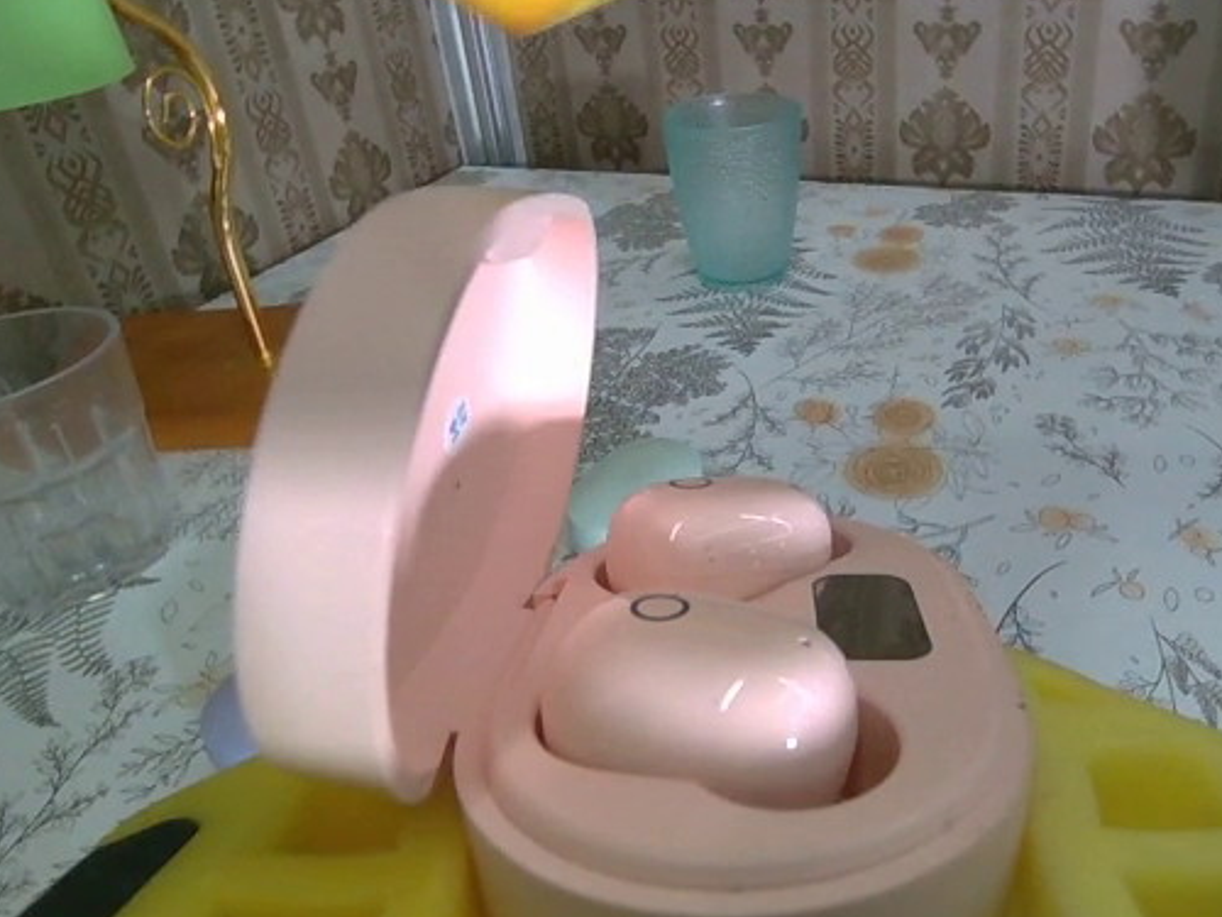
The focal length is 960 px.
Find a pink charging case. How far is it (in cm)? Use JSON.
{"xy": [362, 534], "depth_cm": 4.7}
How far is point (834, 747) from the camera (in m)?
0.06
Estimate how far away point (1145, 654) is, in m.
0.29
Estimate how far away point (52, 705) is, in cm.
30.5
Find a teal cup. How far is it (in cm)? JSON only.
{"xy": [736, 147], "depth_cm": 50.0}
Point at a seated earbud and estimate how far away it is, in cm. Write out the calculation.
Pixel: (731, 539)
Opposite edges: (609, 537), (832, 537)
Apparent size = 832 − 609 = 223 px
Physical size ≈ 2.0 cm
Distance = focal length × physical size ÷ apparent size = 960 × 2.0 ÷ 223 = 8.6 cm
